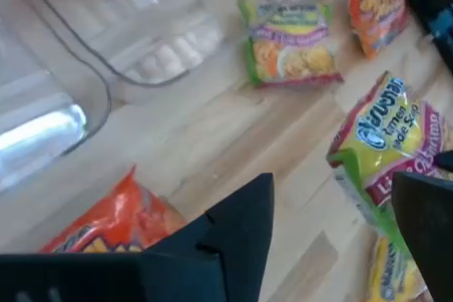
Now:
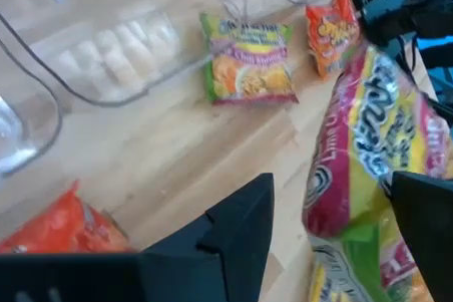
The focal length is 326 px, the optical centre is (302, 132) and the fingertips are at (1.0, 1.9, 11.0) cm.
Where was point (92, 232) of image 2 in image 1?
[150, 214]
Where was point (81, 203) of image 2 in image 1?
[139, 187]
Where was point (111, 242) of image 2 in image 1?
[168, 224]
